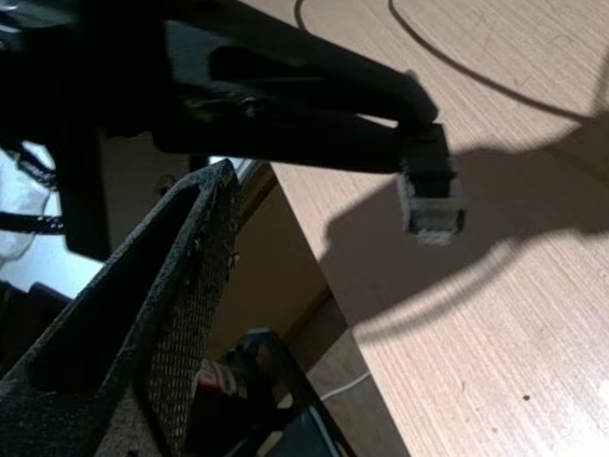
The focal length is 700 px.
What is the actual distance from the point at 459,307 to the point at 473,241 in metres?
0.05

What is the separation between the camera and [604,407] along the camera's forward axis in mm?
381

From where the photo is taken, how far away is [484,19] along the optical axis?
1.807 feet

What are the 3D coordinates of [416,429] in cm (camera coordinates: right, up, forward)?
(7.9, -13.9, 48.0)

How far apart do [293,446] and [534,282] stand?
24.7 centimetres

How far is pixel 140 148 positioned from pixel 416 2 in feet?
1.60

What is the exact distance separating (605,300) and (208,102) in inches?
12.10

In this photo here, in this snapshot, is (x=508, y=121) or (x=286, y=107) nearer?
(x=286, y=107)

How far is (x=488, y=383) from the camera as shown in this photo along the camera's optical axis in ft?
1.47

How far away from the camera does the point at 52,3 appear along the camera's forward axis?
180 millimetres

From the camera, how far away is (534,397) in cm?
41.8

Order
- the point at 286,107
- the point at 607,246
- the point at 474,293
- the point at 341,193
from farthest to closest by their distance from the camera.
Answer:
the point at 341,193, the point at 474,293, the point at 607,246, the point at 286,107

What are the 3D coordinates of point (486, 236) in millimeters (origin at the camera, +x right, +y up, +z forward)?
(131, -6, 484)

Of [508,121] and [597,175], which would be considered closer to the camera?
[597,175]

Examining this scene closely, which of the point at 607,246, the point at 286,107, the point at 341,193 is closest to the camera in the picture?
the point at 286,107

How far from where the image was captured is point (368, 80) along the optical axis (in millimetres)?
166

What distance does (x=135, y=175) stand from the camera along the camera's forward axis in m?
0.21

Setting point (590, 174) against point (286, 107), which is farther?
point (590, 174)

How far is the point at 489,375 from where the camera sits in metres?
0.45

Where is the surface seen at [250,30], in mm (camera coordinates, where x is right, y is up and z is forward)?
(-13, 49, 176)

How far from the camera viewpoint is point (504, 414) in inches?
16.93

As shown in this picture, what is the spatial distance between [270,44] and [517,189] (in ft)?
1.12

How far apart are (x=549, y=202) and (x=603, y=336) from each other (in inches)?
4.01
